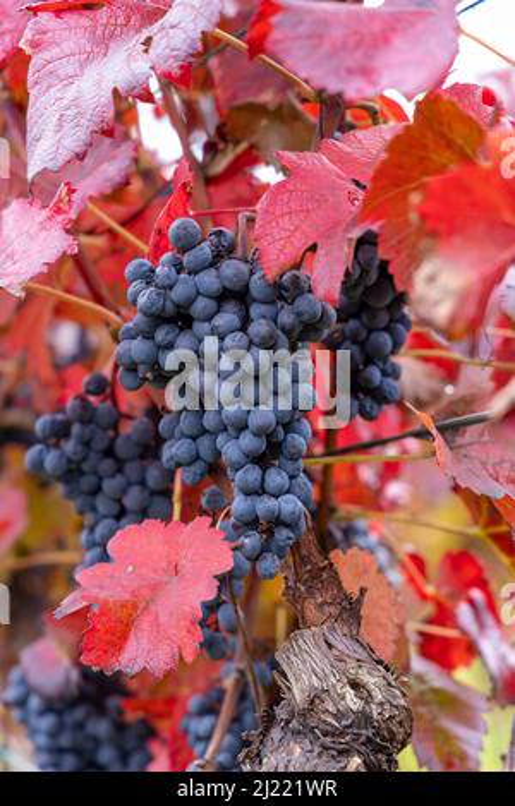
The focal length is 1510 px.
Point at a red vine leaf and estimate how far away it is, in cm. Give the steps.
Pixel: (412, 175)
Opposite edges: (385, 258), (448, 98)
Size in the image = √((448 − 385)² + (258 − 98)²) = 172 px
Real size ≈ 6.9 cm
Depth = focal length × real size ÷ size in the image = 1510 × 6.9 ÷ 172 = 60.6 cm
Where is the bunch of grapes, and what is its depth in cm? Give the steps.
Pixel: (248, 424)
Opposite edges: (186, 218), (275, 571)
Size in the image = √((275 − 186)² + (571 − 218)²) = 364 px
Real size ≈ 16.5 cm
Depth = focal length × real size ÷ size in the image = 1510 × 16.5 ÷ 364 = 68.4 cm
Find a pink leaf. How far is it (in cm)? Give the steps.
Pixel: (150, 595)
Opposite edges: (93, 666), (210, 520)
Size in the image = √((210 − 93)² + (666 − 520)²) = 187 px
Real size ≈ 8.4 cm
Depth = focal length × real size ÷ size in the image = 1510 × 8.4 ÷ 187 = 67.8 cm
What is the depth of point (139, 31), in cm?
69.5
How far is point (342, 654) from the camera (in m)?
0.672
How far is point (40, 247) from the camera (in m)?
0.697
